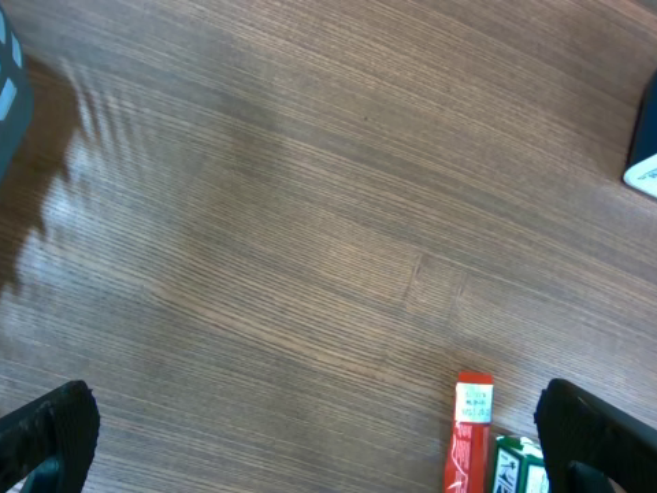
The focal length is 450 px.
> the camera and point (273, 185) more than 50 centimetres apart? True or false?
false
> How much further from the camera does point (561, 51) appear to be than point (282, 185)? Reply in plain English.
Around 6.0 centimetres, I think.
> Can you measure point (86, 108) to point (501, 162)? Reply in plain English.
Around 29.7 centimetres, point to point.
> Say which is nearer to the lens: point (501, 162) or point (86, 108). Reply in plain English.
It's point (86, 108).
